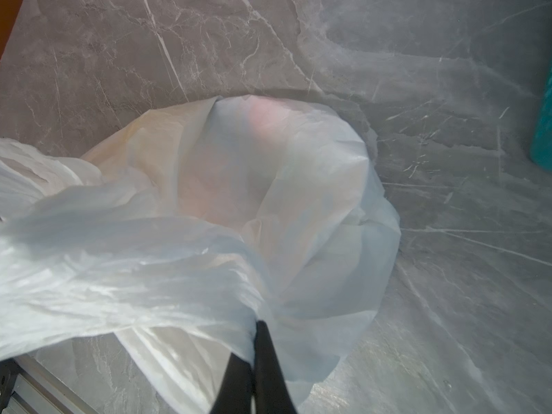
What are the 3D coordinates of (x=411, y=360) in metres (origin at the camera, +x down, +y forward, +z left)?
(0.121, 0.212, -0.113)

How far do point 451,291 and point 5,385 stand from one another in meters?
0.562

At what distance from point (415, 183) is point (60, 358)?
47.2cm

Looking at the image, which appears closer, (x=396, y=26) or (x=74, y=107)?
(x=396, y=26)

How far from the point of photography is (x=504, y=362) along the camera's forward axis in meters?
0.200

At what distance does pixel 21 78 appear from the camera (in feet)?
1.316

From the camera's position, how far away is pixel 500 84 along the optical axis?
229mm

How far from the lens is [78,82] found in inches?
14.14

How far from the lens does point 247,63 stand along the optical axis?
0.959 ft

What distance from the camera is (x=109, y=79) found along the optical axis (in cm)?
34.3

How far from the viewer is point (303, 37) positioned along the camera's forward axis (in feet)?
0.920

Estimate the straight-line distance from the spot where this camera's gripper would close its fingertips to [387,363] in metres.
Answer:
0.176

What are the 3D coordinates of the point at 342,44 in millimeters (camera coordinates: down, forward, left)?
(-172, 268, -74)

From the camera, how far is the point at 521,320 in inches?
7.93

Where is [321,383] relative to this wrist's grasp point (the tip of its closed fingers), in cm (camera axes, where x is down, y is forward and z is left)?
(10.3, 12.7, -5.0)

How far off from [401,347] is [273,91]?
0.900 ft

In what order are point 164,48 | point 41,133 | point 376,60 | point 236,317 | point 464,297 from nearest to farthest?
point 236,317 < point 464,297 < point 376,60 < point 164,48 < point 41,133

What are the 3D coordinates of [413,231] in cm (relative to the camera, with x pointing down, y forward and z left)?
(2.1, 22.5, -12.4)

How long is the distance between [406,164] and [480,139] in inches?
2.39

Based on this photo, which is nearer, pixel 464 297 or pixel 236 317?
pixel 236 317

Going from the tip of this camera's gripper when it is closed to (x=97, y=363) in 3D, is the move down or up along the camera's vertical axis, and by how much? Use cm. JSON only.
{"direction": "down", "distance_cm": 13.5}

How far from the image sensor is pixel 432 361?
0.209 meters

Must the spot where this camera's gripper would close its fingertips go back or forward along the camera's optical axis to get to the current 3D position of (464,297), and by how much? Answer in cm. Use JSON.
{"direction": "forward", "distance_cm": 11.5}

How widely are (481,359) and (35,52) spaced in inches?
30.31

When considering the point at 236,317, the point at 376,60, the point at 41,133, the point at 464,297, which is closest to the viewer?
the point at 236,317

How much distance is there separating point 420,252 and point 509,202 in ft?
0.256

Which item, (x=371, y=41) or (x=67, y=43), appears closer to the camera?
(x=371, y=41)
